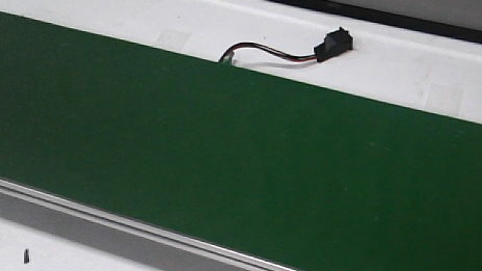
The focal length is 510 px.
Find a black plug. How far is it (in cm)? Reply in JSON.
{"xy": [339, 42], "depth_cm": 50.0}
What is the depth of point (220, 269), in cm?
38.3
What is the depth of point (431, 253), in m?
0.308
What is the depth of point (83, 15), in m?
0.552
